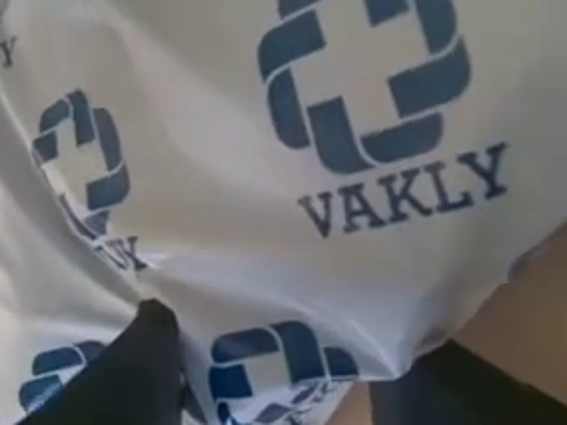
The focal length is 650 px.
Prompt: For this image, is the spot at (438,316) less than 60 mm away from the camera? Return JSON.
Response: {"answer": false}

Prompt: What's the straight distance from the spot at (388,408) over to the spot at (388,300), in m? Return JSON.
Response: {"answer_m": 0.016}

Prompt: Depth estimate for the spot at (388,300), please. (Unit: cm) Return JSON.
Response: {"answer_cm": 8.8}

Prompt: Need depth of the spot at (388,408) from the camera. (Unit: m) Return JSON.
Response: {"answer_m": 0.092}

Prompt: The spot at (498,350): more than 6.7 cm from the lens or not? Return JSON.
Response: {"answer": true}

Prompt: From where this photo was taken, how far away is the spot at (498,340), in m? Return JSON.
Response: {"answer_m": 0.091}

